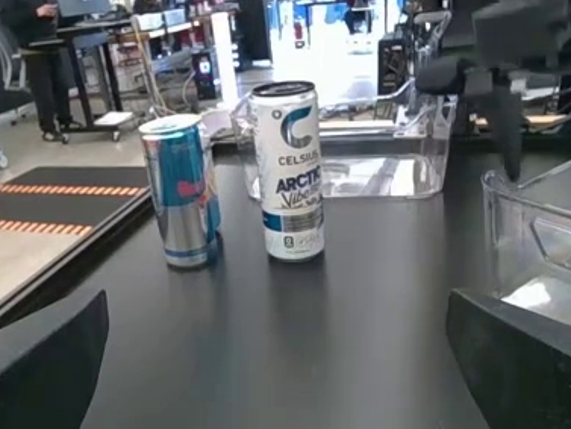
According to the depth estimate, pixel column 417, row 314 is 0.38 m from the camera.
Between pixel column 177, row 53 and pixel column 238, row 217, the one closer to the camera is pixel column 238, row 217.
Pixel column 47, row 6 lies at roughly 3.58 m from the camera.
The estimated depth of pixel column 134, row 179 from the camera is 3.22 m.
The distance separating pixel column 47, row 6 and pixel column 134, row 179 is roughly 1.59 m.
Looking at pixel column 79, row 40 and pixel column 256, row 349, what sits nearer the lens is pixel column 256, row 349.
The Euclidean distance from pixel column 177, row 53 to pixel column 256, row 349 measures 4.37 m.
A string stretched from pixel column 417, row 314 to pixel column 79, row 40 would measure 4.08 m.
